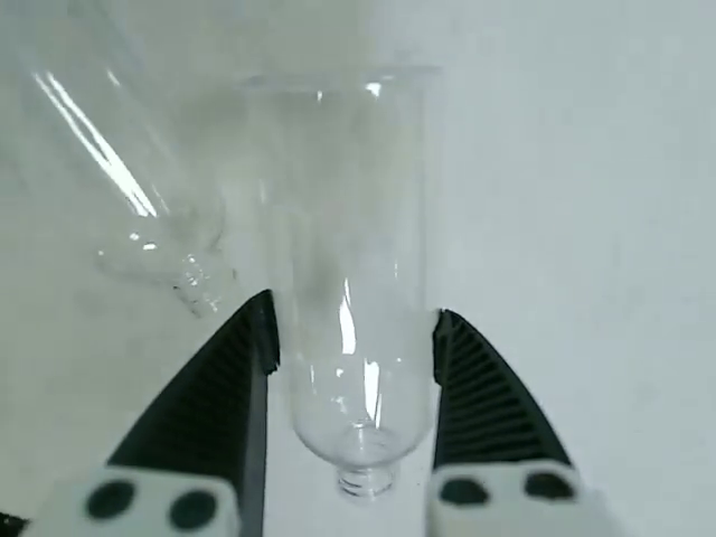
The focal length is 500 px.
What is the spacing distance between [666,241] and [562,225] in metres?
0.04

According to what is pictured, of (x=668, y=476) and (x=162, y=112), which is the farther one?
(x=668, y=476)

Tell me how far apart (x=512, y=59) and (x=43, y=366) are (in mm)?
198

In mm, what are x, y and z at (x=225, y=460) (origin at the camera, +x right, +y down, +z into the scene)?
(-24, 32, 85)

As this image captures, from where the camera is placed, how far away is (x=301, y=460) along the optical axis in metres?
0.21

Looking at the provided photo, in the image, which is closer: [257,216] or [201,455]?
[201,455]

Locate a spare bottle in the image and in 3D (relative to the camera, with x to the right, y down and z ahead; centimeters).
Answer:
[123, 190], at (-8.0, -2.5, 16.5)

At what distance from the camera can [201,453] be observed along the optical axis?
8.6 centimetres

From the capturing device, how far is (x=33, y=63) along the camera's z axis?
0.15 meters

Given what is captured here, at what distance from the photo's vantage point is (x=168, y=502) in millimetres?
71

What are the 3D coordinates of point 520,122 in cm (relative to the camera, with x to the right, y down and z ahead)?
(4.7, -4.5, 15.5)

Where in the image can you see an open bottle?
(352,190)

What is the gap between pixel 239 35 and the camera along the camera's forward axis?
14.5 centimetres

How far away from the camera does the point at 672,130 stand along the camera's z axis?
156 millimetres

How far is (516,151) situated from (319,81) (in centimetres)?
6.4

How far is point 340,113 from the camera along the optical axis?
15.2 centimetres

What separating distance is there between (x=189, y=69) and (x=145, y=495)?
121mm

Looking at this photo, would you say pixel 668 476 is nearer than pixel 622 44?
No

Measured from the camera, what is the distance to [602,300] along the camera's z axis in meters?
0.18
